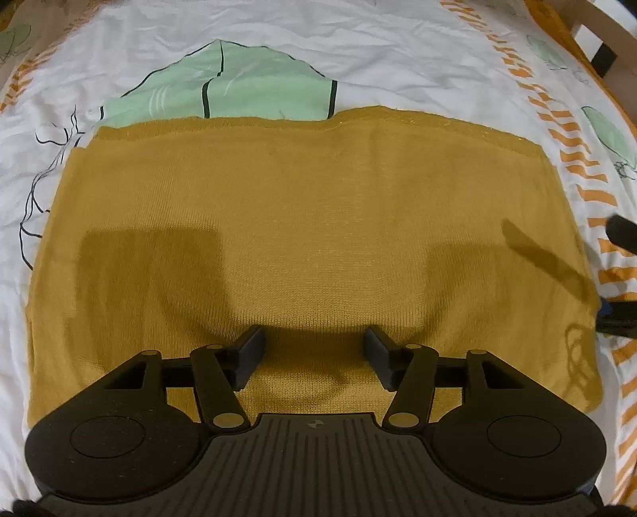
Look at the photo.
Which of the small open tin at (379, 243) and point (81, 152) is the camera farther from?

No small open tin in view, so I can't say.

Point to a mustard-yellow knitted garment, then give the depth in centimeters.

(311, 238), 15.6 centimetres

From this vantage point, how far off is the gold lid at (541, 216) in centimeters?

I can't spot any gold lid.

Point to the bed sheet, then give the depth in centimeters.

(358, 52), 23.6 centimetres

